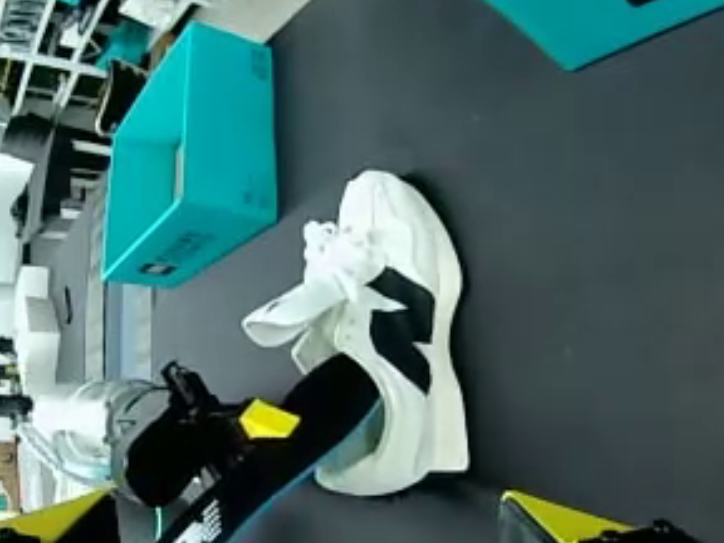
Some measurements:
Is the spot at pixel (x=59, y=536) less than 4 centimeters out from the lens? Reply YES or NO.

NO

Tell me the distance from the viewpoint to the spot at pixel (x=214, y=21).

296.4 centimeters

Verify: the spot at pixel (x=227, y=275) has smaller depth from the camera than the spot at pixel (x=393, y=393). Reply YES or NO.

NO

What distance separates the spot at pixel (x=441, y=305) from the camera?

43.7 centimeters

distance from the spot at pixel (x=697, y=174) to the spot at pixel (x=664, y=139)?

3.6 centimeters

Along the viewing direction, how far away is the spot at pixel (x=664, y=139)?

32.5 centimeters

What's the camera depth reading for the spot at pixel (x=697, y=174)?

30.5 centimeters

